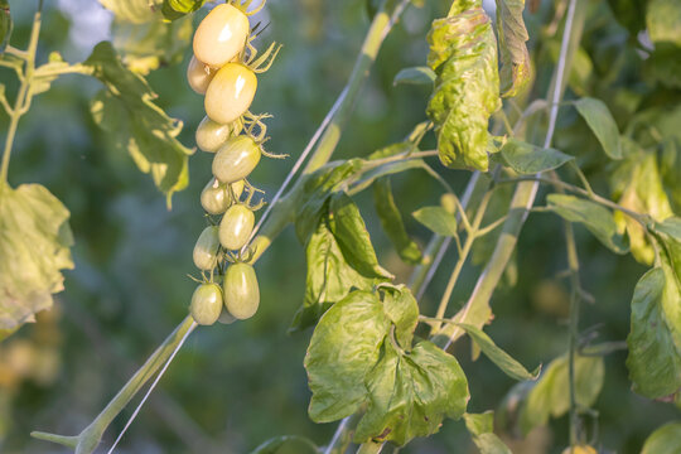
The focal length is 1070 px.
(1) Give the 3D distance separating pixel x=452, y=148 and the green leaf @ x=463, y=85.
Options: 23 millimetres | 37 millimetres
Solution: 37 millimetres
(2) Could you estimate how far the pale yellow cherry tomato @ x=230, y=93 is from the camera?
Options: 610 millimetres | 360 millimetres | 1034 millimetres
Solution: 610 millimetres
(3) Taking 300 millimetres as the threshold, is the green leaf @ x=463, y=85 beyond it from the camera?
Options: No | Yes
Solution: Yes
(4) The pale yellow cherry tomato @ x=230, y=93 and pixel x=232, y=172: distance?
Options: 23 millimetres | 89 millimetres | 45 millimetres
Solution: 45 millimetres
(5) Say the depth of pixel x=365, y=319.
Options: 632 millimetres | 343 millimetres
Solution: 632 millimetres
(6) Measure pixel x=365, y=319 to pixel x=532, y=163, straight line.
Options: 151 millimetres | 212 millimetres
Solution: 151 millimetres
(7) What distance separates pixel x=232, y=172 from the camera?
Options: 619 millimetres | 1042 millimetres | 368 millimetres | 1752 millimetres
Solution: 619 millimetres
